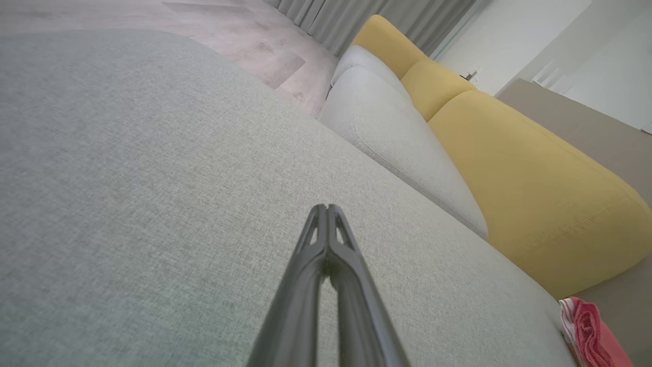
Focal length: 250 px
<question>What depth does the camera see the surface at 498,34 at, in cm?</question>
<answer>approx. 198.8 centimetres</answer>
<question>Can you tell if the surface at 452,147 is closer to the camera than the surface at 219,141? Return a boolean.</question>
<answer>false</answer>
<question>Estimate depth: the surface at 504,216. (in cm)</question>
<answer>approx. 77.8 centimetres</answer>
